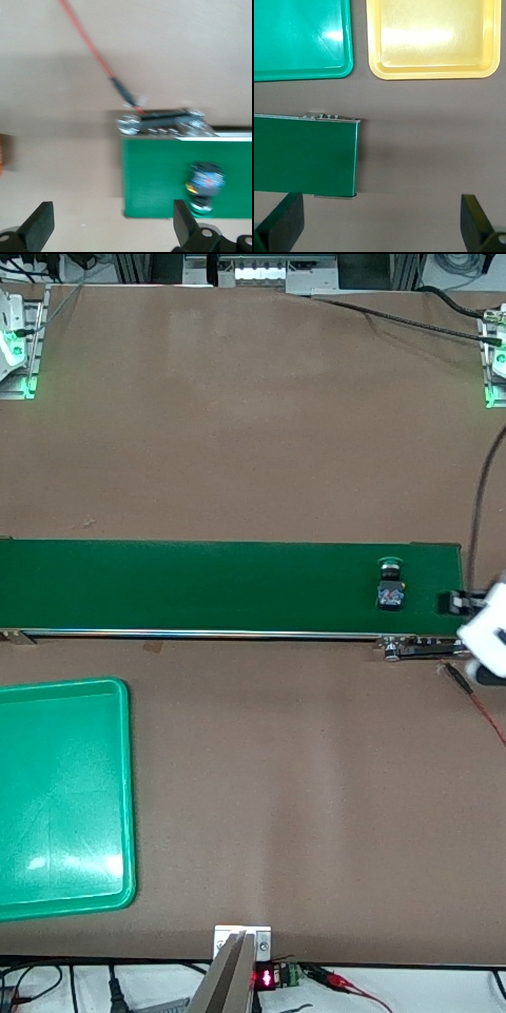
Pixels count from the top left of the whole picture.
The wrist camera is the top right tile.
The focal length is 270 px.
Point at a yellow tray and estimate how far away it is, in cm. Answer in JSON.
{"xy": [431, 5], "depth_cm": 54.9}
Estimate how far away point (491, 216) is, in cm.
61.4
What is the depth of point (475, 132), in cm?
58.7
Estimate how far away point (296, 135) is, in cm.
51.2
